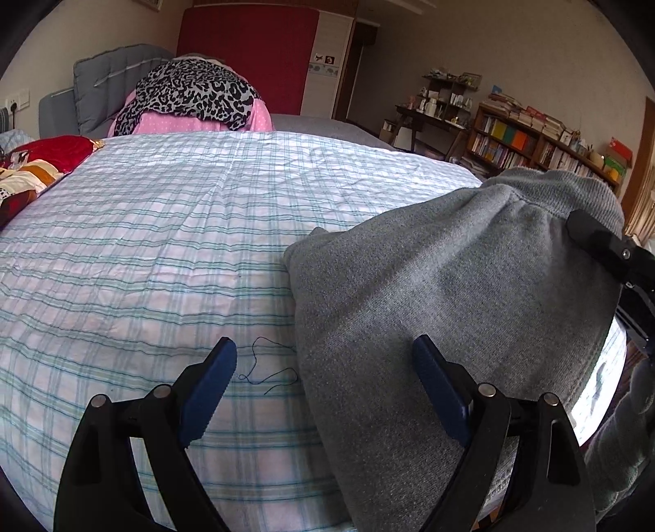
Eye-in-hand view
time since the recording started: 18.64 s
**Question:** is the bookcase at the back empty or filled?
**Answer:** filled

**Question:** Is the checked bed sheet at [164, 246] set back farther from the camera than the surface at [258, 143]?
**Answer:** no

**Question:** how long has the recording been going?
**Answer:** 18.64 s

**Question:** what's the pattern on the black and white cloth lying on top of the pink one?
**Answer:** leopard-style spots

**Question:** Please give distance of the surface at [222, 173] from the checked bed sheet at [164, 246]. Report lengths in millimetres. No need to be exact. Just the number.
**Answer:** 248

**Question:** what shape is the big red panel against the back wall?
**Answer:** roughly rectangular

